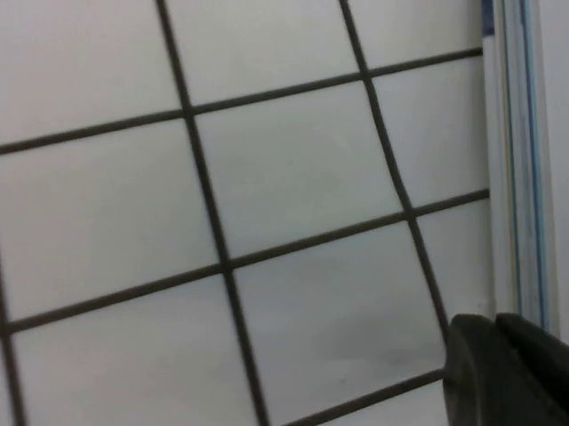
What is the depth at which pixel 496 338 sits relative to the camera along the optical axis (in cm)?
9.8

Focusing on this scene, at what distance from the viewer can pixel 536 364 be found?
0.296 feet

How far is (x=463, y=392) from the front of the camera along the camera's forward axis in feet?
0.338

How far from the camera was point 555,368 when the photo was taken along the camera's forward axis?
0.088 m

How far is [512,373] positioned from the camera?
0.281 ft

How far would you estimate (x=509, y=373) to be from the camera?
0.281ft

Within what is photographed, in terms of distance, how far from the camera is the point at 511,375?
8.5 centimetres

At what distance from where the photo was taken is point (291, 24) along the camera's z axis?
200 millimetres

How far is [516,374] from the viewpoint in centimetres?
8.5
